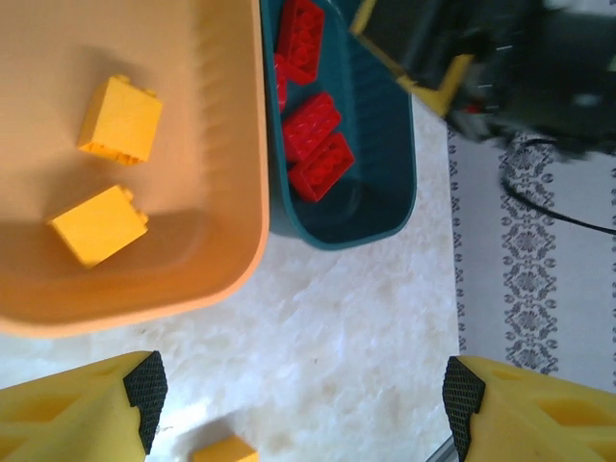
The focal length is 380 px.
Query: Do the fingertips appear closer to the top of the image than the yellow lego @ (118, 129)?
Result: no
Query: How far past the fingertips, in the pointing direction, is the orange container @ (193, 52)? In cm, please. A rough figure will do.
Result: approximately 23 centimetres
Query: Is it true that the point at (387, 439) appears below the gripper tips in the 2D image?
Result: yes
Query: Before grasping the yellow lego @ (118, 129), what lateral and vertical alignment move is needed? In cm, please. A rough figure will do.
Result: left: 10 centimetres; up: 3 centimetres
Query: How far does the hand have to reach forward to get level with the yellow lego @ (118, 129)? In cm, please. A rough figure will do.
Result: approximately 15 centimetres
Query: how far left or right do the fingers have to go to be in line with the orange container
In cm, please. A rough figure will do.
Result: left: 8 centimetres
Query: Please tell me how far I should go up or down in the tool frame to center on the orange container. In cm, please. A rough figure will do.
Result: up: 7 centimetres
